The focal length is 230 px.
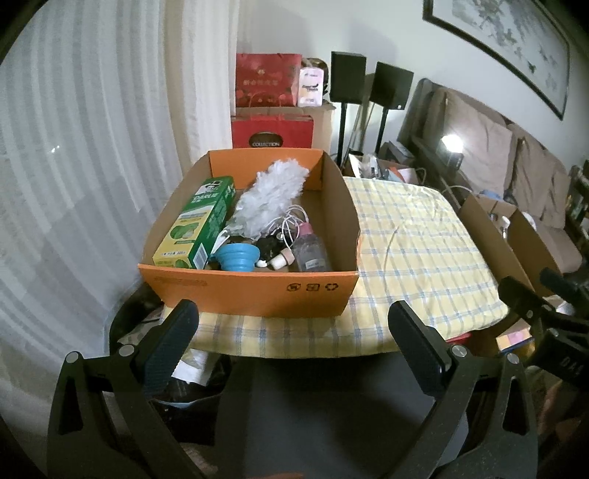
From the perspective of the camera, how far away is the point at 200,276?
0.209 meters

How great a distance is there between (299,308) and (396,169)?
35.60 inches

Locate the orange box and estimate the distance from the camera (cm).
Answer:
(254, 295), 23.2 cm

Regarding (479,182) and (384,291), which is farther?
(479,182)

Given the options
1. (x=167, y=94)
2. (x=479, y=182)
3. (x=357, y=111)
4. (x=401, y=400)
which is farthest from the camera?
(x=357, y=111)

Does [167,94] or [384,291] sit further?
[167,94]

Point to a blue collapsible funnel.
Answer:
[237, 258]

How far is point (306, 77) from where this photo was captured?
0.699m

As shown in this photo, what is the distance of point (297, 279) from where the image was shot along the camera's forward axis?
0.695 feet

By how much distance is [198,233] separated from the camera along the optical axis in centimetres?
27.4

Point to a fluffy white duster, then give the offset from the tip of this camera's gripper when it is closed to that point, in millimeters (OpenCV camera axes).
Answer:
(269, 199), offset (-36, -92, 214)

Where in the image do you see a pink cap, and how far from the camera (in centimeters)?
(305, 229), 35.0 centimeters

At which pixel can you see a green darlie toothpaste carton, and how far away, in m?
(199, 225), 0.289 m

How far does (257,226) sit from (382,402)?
29.8cm

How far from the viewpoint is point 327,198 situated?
0.421 m

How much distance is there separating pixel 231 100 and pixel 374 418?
0.906 metres

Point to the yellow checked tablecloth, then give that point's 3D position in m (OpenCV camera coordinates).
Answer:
(416,251), at (0.226, 0.026, 0.371)

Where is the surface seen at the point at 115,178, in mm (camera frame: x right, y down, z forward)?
(-350, -116, 337)

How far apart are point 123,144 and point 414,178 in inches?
41.95

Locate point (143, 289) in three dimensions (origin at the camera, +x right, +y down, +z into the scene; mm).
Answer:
(-382, 135, 479)

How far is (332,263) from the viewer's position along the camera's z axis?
13.29 inches

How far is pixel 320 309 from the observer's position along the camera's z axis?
25.6cm

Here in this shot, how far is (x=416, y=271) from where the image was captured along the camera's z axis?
0.336 meters
